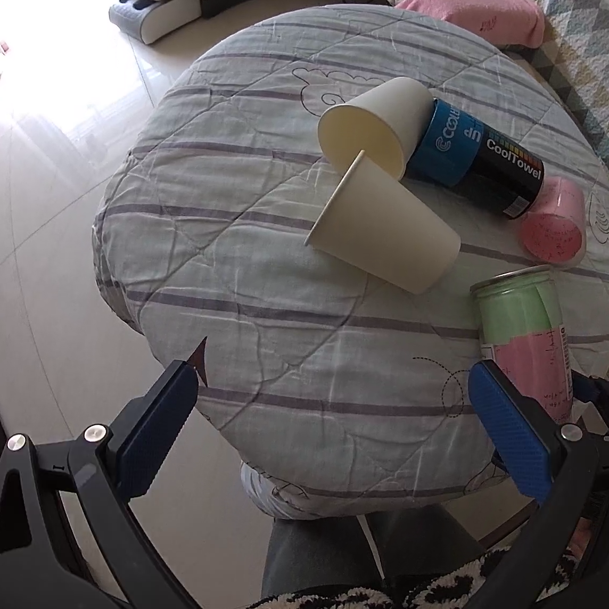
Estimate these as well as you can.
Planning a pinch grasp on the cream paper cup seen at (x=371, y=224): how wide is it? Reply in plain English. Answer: Just about 5.6 cm.
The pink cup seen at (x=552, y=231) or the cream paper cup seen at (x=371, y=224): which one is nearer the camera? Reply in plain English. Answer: Looks like the cream paper cup.
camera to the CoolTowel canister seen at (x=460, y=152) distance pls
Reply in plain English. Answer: It's about 22.0 cm away.
